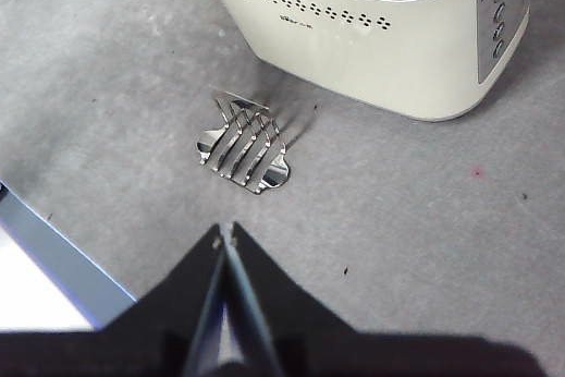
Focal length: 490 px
left or right of the gripper, the rack at <244, 145>?

right

In gripper-forward terms, how far away is the rack at <244, 145> from the tips, in inches? No need to be exact.

15

